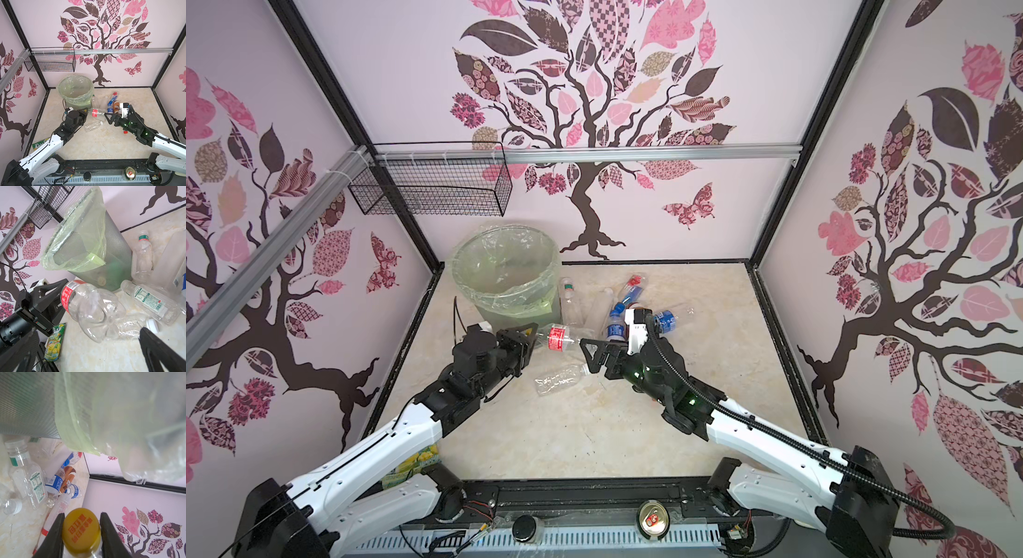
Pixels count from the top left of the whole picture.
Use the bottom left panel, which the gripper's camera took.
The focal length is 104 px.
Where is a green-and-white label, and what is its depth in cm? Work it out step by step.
Location: (39, 487)
Edge pixels: (34, 472), (41, 501)
Size in pixels = sqrt((41 - 34)^2 + (501 - 472)^2) = 30 px
True size: about 7.5 cm
Distance from the camera = focal length * true size / size in pixels = 104 * 7.5 / 30 = 26.0 cm
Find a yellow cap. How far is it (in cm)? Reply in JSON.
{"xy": [80, 529], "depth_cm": 7.4}
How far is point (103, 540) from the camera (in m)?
0.079
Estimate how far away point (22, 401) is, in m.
0.101
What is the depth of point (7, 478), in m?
0.244
